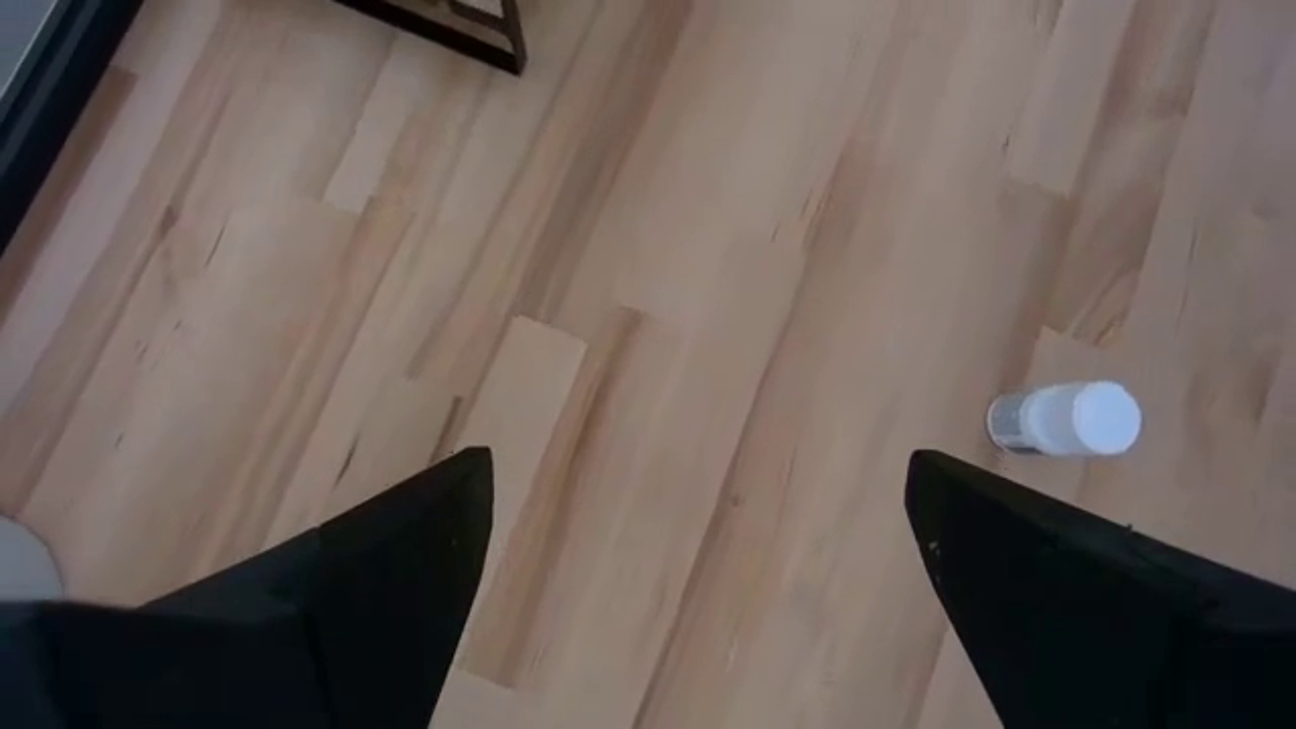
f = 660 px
How long is it, the small bottle located at (x=1078, y=418)? Answer: 2.8 inches
How much jaw opening does the small bottle located at (x=1078, y=418) require? Answer: 1.3 inches
